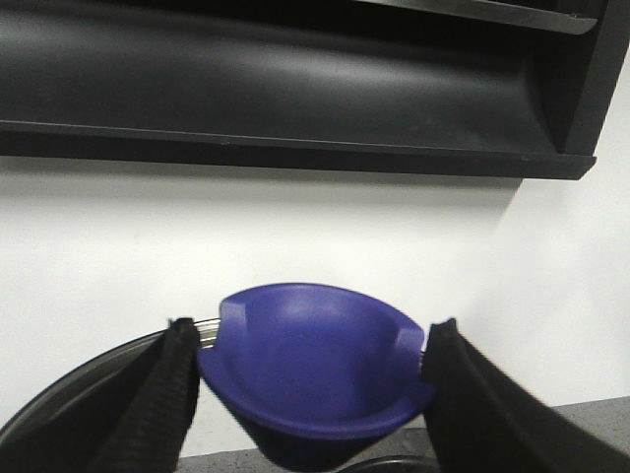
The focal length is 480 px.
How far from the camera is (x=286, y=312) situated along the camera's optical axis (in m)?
0.145

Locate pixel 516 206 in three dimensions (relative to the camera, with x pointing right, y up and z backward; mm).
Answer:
(204, 11, -497)

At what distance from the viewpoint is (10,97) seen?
29.8 cm

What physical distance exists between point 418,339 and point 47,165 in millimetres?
332

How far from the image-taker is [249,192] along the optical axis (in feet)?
1.358

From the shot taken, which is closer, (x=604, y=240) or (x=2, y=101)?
(x=2, y=101)

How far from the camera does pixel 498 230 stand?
0.499 metres

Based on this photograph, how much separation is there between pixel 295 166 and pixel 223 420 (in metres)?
0.273

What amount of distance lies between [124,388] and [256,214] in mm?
344

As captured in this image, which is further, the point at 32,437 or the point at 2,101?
the point at 2,101

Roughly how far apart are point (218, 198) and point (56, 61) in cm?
15.1

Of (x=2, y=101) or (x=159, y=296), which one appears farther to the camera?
(x=159, y=296)

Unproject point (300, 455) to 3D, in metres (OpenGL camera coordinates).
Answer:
(-0.003, -0.051, -0.105)

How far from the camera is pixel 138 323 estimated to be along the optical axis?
0.416 m

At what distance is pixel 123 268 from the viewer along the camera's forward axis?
0.399m

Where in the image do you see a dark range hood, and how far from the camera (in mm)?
(296,89), 359 mm

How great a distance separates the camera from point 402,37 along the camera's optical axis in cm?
38.4

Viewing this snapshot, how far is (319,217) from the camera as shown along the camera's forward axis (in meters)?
0.439
